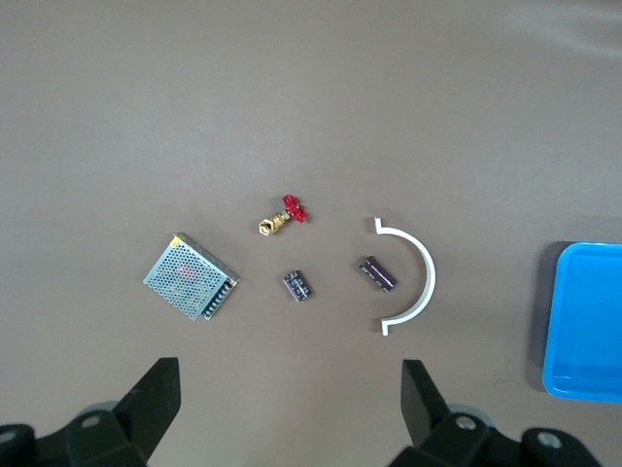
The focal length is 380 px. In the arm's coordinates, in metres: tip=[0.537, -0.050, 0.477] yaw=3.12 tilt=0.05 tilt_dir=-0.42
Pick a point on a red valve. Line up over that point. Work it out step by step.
Red valve: pixel (294, 209)
Where the gripper would land: (320, 253)
Offset right in the picture ≈ -0.039 m
Offset up in the picture ≈ 0.076 m
Picture right, in the arm's axes = (cos(yaw), sin(yaw)) = (cos(3.12), sin(3.12)) = (-1.000, 0.022)
Picture up, in the arm's axes = (-sin(yaw), cos(yaw)) = (-0.022, -1.000)
Move = offset right × picture right + offset up × picture up = -0.039 × (-1.000, 0.022) + 0.076 × (-0.022, -1.000) = (0.037, -0.077) m
New position = tip + move = (0.537, -0.050) + (0.037, -0.077) = (0.574, -0.127) m
Length of the move = √(0.037² + (-0.077)²) = 0.085 m
Lined up before the move (within 0.02 m)? 0.085 ≥ 0.02, so no
